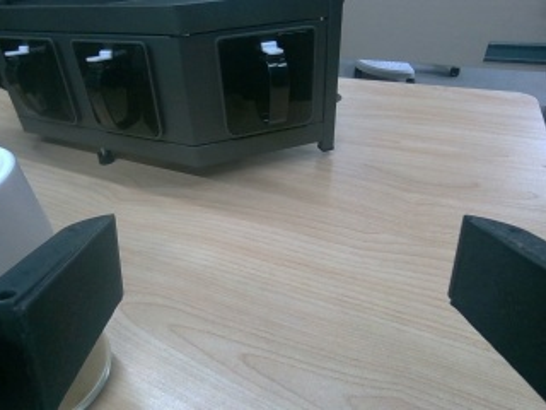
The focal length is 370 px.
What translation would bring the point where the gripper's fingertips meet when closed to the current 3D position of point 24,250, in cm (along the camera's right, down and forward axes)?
(-9.5, 1.0, 2.0)

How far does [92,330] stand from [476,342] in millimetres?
206

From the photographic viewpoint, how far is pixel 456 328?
8.57 inches

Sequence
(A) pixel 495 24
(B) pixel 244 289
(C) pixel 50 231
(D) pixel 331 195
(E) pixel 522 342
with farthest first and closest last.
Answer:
1. (A) pixel 495 24
2. (D) pixel 331 195
3. (B) pixel 244 289
4. (C) pixel 50 231
5. (E) pixel 522 342

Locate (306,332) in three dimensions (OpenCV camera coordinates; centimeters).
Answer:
(1.9, 7.4, 21.7)

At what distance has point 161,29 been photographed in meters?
0.275

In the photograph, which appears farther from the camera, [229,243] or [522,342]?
[229,243]

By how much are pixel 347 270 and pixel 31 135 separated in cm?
43.0

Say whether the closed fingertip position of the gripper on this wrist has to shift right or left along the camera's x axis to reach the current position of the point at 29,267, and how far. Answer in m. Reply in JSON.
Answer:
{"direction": "left", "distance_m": 0.048}

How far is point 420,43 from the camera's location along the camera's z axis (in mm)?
1536

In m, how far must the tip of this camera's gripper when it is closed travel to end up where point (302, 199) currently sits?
0.212

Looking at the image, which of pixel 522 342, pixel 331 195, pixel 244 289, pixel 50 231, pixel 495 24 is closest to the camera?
pixel 522 342

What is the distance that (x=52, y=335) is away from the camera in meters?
0.064

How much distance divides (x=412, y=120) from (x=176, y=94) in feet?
0.937

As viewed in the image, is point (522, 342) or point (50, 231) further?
point (50, 231)

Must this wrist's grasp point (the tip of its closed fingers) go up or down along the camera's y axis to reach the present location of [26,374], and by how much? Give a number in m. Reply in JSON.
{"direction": "down", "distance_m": 0.022}

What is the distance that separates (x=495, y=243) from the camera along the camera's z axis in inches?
3.29

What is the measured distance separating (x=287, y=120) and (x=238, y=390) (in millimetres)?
225

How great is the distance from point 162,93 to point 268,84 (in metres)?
0.089

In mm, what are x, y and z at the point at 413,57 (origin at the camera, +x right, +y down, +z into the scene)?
(585, -616, 1577)

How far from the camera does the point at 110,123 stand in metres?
0.332

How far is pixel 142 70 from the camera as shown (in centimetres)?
29.8

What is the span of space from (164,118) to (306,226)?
0.501 feet

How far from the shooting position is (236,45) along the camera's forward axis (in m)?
0.285

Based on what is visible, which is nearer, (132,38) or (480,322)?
(480,322)

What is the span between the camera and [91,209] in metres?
0.319

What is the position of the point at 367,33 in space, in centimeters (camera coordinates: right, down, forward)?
(40.3, -73.3, 160.6)
